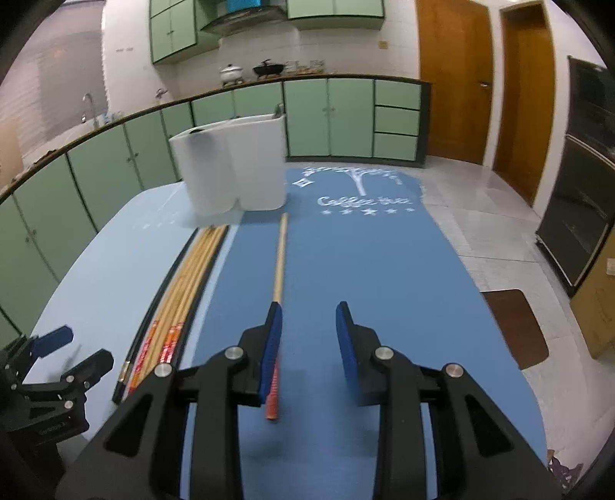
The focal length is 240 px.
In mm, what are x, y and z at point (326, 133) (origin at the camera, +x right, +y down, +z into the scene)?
(145, -993, 1800)

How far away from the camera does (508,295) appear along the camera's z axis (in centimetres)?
47.8

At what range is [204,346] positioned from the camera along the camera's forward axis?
6.38 inches

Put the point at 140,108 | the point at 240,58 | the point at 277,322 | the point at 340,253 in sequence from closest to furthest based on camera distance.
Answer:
the point at 277,322 → the point at 340,253 → the point at 140,108 → the point at 240,58

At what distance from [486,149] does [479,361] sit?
2.907 m

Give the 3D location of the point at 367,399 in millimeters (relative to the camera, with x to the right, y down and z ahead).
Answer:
(18, 45, 60)

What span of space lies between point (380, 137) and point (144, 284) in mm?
1963

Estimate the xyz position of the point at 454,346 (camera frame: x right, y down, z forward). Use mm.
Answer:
(113, 73, 147)

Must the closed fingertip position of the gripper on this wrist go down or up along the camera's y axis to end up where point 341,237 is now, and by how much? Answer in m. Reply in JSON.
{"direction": "up", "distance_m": 0.052}

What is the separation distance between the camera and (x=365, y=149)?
1.825m

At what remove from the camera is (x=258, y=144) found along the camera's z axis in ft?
0.832

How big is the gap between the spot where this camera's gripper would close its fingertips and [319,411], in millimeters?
64

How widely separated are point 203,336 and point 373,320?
0.137m

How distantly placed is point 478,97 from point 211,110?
8.952 ft

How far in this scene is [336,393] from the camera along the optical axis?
0.132 metres

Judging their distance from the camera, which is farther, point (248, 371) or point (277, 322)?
point (277, 322)

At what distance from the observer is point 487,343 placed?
0.466 ft

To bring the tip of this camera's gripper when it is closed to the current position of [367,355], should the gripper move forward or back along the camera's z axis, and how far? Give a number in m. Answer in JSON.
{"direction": "back", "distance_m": 0.052}

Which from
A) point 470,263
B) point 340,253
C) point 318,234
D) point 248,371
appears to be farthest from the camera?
point 470,263

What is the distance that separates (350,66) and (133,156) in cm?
207.5

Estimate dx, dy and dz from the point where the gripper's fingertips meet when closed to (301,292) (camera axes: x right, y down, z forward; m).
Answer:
(-0.008, -0.002, 0.073)

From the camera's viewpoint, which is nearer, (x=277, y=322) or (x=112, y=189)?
(x=277, y=322)

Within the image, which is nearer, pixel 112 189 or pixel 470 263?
pixel 470 263

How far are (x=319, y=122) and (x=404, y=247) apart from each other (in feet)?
6.047

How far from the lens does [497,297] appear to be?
0.485m

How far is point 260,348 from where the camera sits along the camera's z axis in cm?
7.9

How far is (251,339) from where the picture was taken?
8.5cm
